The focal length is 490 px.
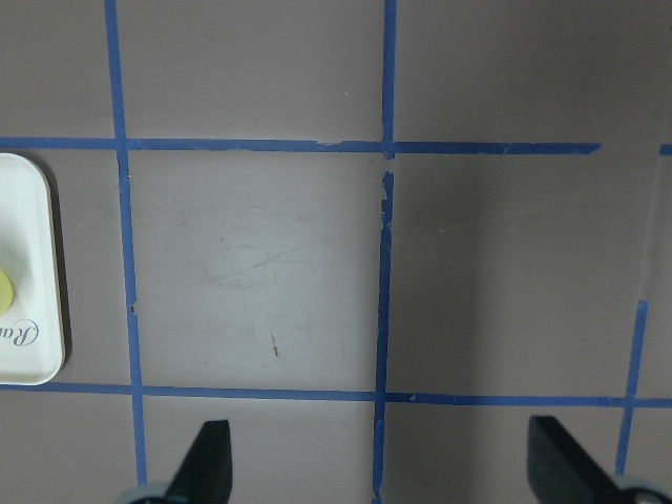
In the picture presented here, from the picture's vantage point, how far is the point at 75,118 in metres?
0.432

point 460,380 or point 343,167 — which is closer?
point 343,167

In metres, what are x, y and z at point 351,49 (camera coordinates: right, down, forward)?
(0.011, -0.174, 0.415)

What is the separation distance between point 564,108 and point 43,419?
0.577 m

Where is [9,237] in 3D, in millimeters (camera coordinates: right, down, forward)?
(-305, -15, 450)

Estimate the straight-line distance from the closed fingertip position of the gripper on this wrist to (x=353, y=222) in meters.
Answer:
0.296

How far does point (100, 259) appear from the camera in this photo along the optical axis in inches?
17.97

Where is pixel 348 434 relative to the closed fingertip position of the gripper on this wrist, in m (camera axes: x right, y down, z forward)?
(-0.003, 0.122, 0.325)

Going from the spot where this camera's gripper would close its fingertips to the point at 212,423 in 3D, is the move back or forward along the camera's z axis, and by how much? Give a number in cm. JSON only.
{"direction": "back", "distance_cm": 1.9}

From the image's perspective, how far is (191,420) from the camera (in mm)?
486

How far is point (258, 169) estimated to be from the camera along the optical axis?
437 mm

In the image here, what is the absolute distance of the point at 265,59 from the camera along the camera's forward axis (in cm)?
41.8

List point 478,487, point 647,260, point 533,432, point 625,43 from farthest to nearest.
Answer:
point 478,487 → point 647,260 → point 625,43 → point 533,432

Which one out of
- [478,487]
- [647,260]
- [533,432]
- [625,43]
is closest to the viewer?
[533,432]

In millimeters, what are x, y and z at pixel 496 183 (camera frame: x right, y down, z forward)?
(140, -63, 433)

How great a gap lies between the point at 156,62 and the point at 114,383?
0.307m

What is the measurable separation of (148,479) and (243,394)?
14.0 centimetres

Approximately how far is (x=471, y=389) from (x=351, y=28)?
13.70 inches

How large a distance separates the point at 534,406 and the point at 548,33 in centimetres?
34.1

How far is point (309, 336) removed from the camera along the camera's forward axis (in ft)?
1.529

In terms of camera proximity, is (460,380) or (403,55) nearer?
(403,55)

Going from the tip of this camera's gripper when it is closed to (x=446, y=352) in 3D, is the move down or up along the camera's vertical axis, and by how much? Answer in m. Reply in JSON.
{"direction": "down", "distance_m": 0.037}

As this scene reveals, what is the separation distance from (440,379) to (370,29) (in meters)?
0.325

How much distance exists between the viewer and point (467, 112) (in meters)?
0.422

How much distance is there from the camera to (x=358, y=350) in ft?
1.533

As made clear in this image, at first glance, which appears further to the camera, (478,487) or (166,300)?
(478,487)

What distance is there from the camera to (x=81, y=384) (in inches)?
18.97
